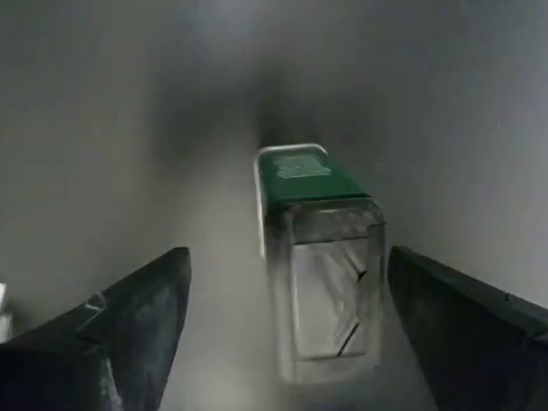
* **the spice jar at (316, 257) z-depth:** 10.7 centimeters
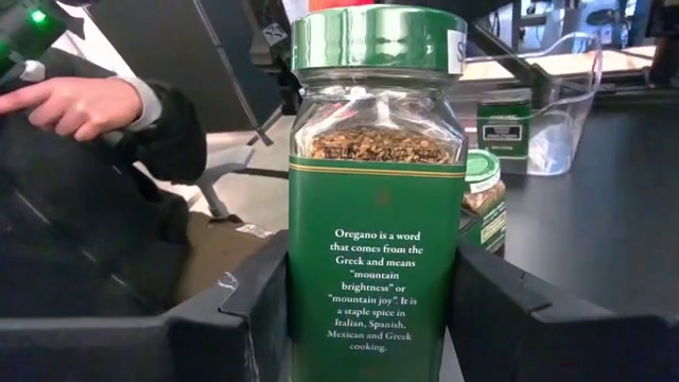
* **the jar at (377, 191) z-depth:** 7.8 centimeters
